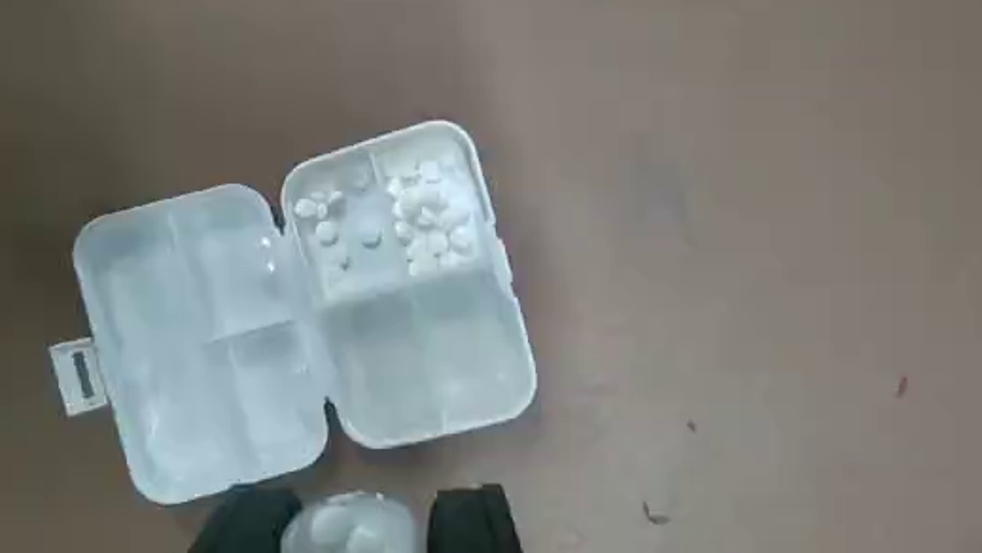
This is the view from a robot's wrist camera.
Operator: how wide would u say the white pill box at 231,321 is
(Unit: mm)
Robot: Best guess: 102 mm.
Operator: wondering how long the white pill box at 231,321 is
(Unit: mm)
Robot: Maybe 163 mm.
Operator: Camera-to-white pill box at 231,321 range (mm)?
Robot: 274 mm, roughly.
